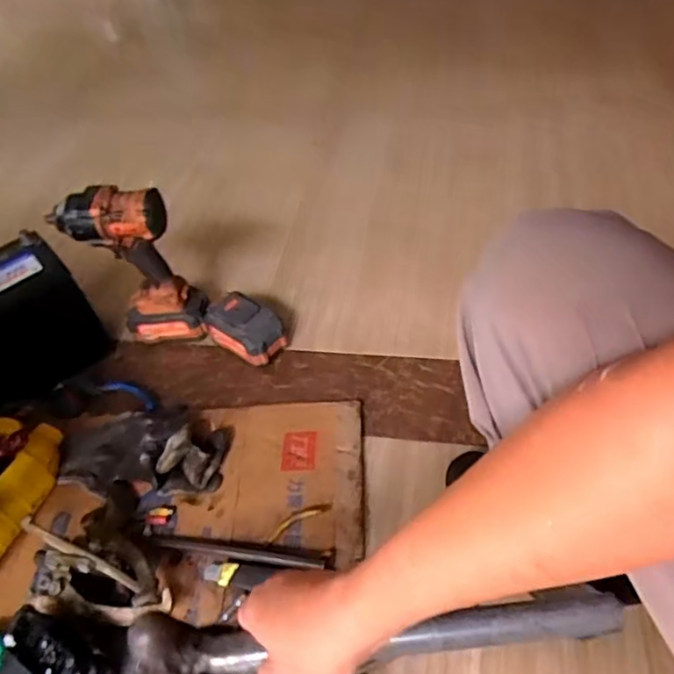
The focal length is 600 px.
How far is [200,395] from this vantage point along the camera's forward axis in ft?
3.15

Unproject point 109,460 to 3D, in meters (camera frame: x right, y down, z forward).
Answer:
(-0.326, 0.176, 0.858)

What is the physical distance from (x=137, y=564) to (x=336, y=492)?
0.26 m

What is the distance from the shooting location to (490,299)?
0.38m

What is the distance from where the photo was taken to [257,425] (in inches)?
34.93

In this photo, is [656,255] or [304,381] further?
[304,381]

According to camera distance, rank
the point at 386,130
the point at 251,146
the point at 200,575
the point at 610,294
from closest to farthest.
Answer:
the point at 610,294, the point at 200,575, the point at 251,146, the point at 386,130

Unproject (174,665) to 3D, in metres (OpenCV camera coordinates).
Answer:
(-0.111, 0.225, 0.411)

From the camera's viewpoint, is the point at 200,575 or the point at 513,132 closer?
the point at 200,575

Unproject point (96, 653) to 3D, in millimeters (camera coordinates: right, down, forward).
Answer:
(-261, 343, 651)

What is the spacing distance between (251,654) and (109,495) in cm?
50.2

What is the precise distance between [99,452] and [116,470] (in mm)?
44

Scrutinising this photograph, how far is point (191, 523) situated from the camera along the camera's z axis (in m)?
0.80

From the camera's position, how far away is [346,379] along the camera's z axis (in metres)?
0.95

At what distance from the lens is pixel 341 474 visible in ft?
2.69

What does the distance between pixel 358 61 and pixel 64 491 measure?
149.5 centimetres

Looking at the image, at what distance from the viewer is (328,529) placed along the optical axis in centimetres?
76.9

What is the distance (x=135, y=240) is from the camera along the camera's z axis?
2.965ft

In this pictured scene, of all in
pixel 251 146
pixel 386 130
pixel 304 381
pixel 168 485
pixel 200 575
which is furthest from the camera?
pixel 386 130

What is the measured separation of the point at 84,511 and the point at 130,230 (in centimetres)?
39.5

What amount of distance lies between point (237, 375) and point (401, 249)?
0.42 meters

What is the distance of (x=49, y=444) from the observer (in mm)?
849

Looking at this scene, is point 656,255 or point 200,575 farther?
point 200,575
